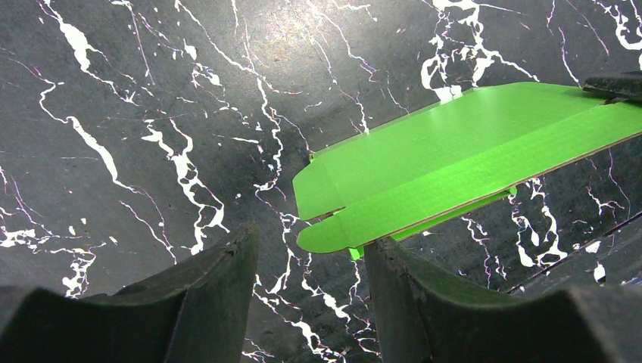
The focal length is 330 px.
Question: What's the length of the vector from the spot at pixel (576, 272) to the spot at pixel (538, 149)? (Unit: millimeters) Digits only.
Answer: 245

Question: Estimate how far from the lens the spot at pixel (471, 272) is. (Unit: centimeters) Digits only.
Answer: 28.1

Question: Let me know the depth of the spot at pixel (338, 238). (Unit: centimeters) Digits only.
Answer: 12.8

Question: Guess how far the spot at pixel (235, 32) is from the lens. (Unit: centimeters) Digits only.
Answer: 20.9

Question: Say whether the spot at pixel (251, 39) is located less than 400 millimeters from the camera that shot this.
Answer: Yes.

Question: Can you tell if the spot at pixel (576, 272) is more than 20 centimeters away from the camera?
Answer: Yes.

